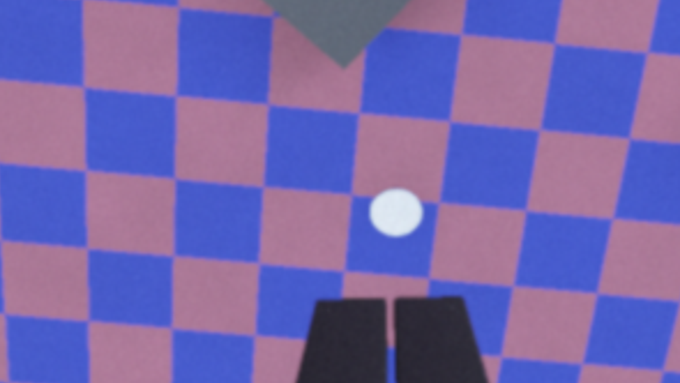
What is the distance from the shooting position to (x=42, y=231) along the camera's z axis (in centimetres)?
48.7

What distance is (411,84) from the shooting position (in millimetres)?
446

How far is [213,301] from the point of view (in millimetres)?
500

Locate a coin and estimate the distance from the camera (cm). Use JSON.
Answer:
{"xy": [395, 211], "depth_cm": 47.2}

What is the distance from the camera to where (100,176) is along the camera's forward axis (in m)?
0.473

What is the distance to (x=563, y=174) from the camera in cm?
46.2

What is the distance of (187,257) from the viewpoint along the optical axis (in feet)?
1.606

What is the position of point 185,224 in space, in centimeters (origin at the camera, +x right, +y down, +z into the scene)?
(-7.2, 1.5, 48.2)

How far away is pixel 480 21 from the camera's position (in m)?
0.432

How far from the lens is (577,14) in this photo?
429 mm
